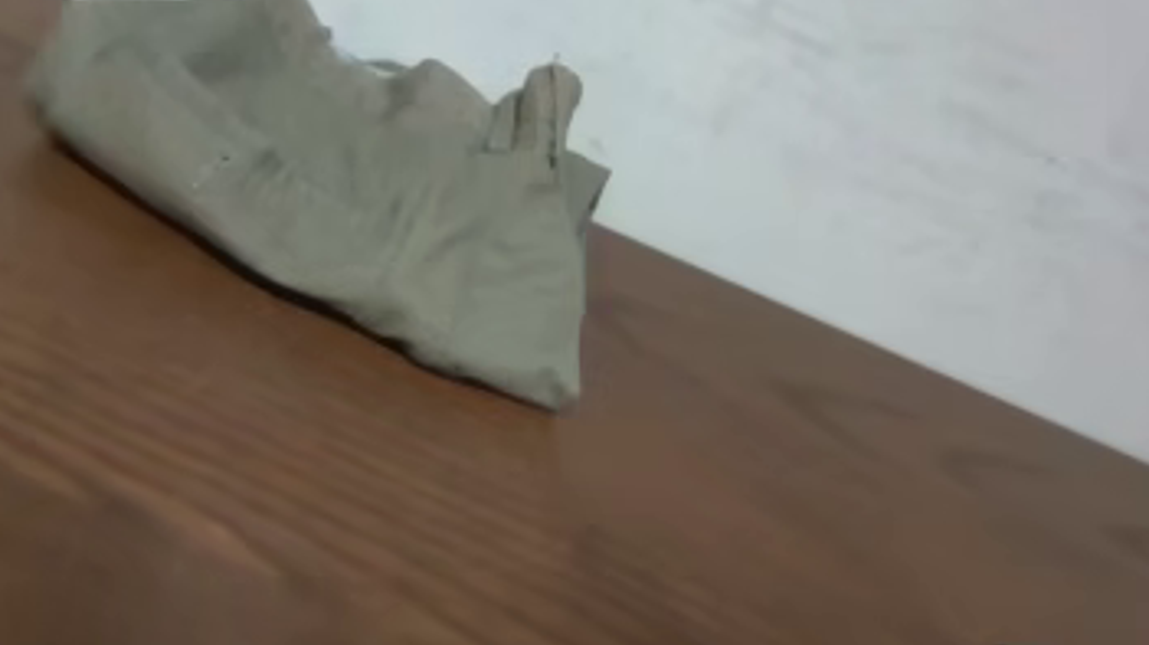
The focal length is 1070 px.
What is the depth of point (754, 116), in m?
0.59
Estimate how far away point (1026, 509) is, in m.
0.54
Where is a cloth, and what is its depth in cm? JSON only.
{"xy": [401, 194], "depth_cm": 46.2}
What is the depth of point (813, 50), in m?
0.57
